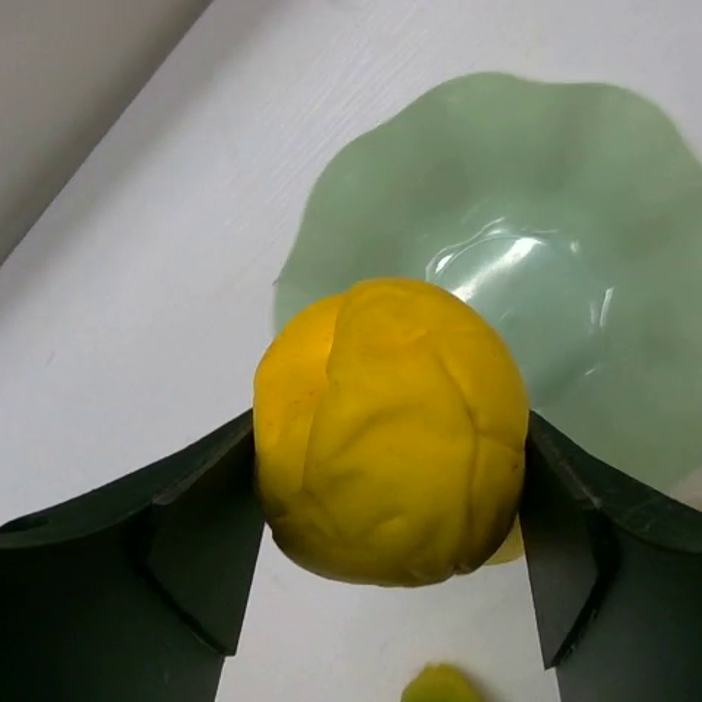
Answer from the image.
If the robot picked up the bowl located at (x=556, y=204), would it need to carry it left or right to reach the peeled fruit located at (x=392, y=395)?
left
Okay, so there's the peeled fruit located at (x=392, y=395). Is the bowl located at (x=556, y=204) farther from the camera than that, or closer?
farther
To head to the peeled fruit located at (x=392, y=395), should the bowl located at (x=556, y=204) move down or up in the image?
down
